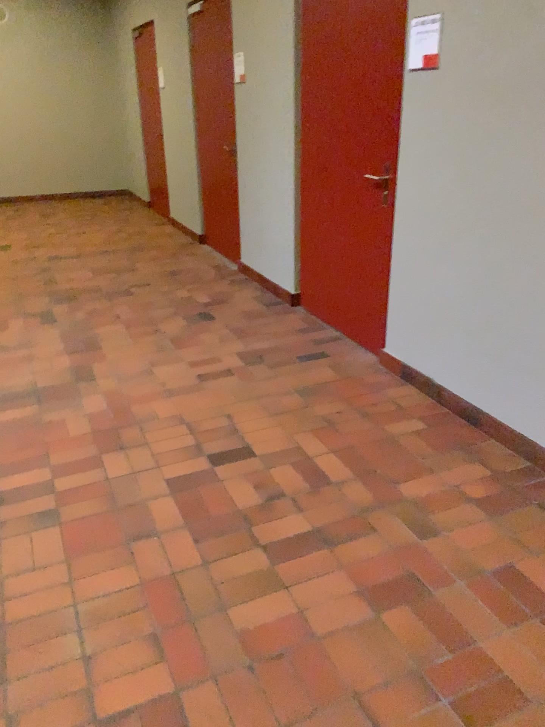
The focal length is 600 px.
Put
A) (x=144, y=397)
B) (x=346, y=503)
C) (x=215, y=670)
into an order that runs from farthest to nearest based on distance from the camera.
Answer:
(x=144, y=397) → (x=346, y=503) → (x=215, y=670)

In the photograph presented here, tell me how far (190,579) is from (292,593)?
1.06ft

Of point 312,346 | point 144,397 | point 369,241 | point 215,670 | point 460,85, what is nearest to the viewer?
point 215,670

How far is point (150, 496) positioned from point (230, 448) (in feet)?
1.46

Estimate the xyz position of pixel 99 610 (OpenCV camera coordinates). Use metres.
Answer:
(-0.51, 0.75, 1.78)

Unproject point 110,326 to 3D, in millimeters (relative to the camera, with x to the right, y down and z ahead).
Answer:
(-1071, -193, 4023)

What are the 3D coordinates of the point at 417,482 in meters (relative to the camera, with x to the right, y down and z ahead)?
(0.57, 0.50, 2.36)

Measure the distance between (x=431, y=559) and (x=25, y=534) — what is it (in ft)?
4.55

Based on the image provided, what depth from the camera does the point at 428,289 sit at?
9.59ft

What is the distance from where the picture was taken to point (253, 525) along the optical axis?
84.1 inches

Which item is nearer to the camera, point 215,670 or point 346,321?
point 215,670

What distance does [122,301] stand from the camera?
4.52 metres

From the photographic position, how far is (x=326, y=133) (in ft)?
11.8

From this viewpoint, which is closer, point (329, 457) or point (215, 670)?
point (215, 670)

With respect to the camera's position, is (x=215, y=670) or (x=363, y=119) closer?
(x=215, y=670)

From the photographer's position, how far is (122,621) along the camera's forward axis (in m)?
1.74

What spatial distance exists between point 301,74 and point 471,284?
1.96 meters

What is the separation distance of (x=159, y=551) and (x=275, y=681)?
623mm

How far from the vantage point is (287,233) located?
4301 millimetres

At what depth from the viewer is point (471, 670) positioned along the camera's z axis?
1586 millimetres

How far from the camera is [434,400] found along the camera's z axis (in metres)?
2.95

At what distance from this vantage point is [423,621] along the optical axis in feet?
5.68

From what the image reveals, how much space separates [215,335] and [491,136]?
2.05m
